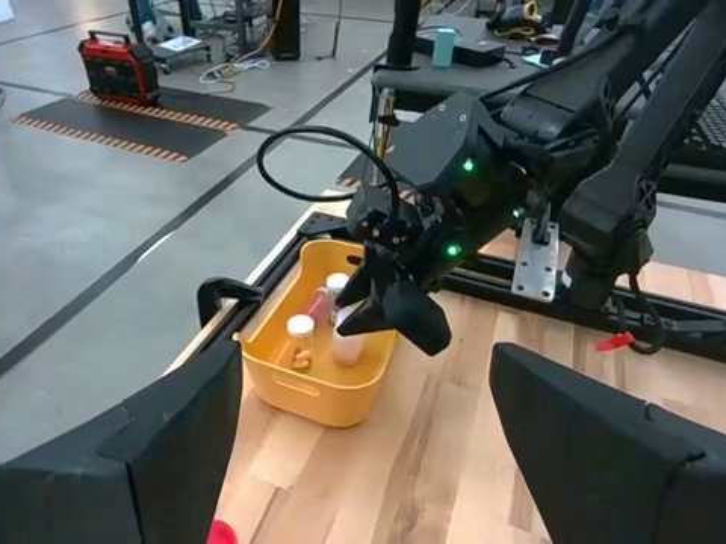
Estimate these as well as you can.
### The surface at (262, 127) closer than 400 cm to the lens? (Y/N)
Y

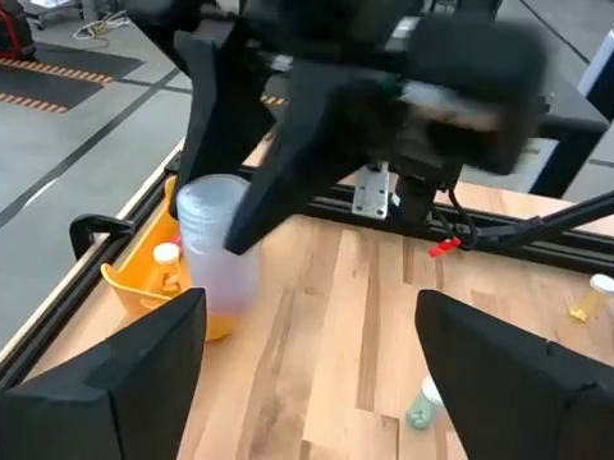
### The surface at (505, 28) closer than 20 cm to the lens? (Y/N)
Y

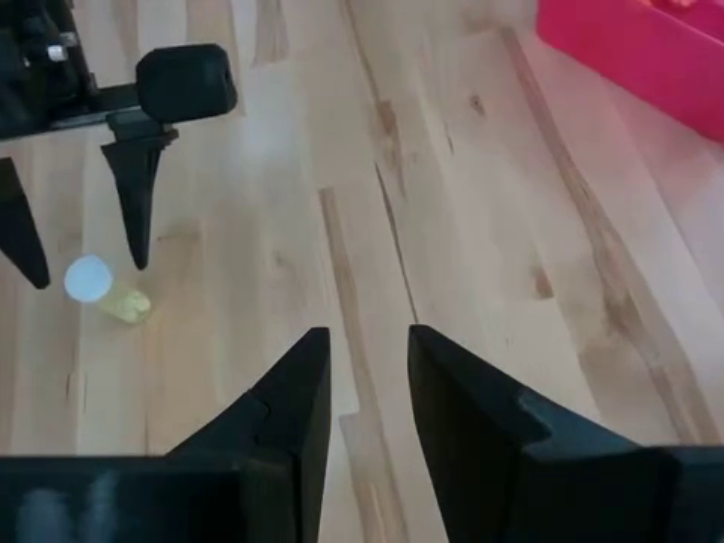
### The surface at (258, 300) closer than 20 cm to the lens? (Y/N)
N

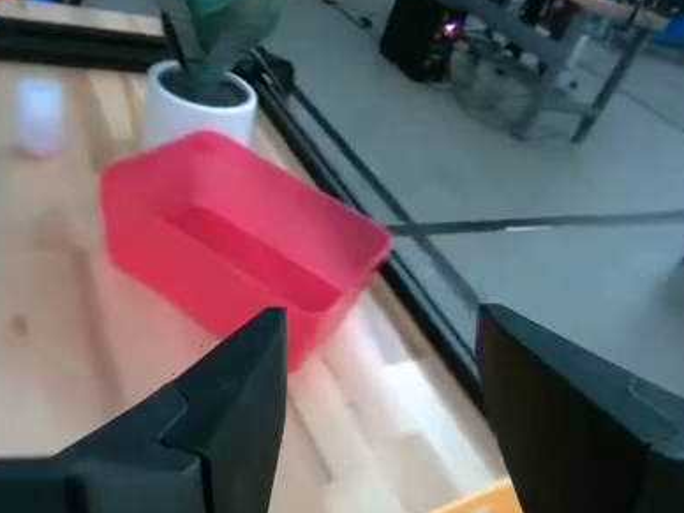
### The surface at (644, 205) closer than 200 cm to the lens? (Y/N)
N

